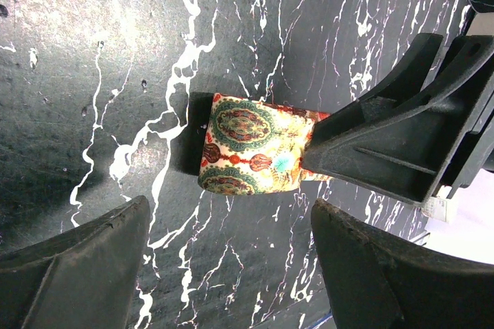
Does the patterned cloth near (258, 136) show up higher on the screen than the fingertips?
Yes
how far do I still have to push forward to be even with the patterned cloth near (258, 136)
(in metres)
0.042 m
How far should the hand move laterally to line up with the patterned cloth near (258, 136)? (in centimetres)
Right by 1.6 cm
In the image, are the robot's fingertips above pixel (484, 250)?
Yes
